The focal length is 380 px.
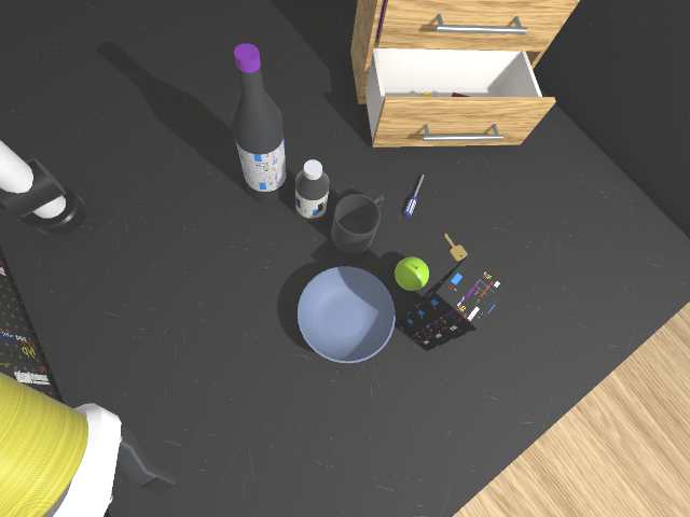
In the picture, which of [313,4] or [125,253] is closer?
[125,253]

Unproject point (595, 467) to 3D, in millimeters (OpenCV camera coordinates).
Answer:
(793, 663, 1194)

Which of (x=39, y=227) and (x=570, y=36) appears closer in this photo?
(x=39, y=227)

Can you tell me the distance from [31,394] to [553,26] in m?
0.888

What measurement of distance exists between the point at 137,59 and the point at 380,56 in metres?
0.525

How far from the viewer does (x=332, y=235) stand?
2.296ft

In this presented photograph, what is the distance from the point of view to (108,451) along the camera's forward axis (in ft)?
0.667

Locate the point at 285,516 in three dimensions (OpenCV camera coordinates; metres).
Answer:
(-0.086, 0.373, 0.545)

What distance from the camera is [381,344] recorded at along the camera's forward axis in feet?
2.011

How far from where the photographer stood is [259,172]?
63.3 centimetres

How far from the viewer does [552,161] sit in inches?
33.09

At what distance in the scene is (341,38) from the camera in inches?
35.81

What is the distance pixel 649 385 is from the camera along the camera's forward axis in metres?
1.313

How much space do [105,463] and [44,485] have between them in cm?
3.0

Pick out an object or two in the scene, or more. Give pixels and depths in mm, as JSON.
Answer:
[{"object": "bottle", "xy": [312, 192], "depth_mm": 629}, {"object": "bowl", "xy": [346, 315], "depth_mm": 659}, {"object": "box", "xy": [453, 306], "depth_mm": 472}]

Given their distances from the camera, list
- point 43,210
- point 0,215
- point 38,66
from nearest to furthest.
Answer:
point 43,210 < point 0,215 < point 38,66

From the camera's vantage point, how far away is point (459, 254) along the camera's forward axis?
0.726 m

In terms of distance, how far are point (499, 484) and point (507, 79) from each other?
3.725 feet
